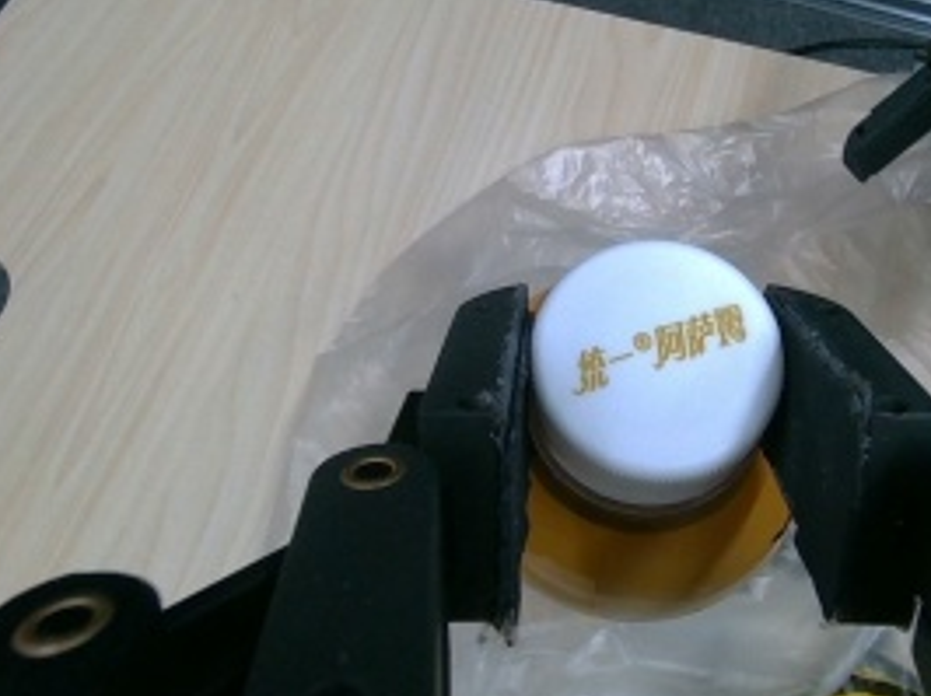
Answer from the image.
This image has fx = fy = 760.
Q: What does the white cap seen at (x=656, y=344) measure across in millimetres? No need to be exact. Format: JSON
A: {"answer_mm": 30}
